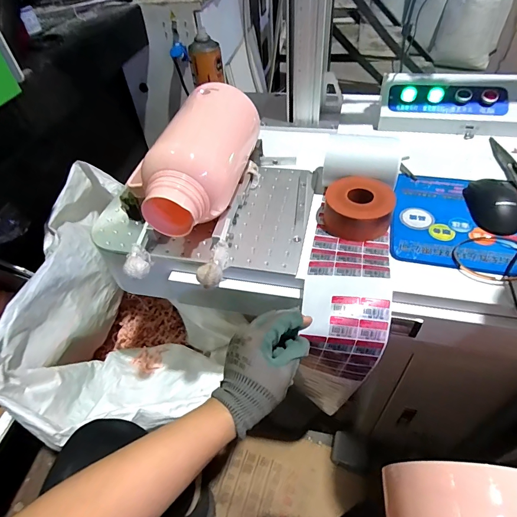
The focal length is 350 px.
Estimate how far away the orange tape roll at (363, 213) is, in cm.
51.7
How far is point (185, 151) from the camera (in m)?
0.47
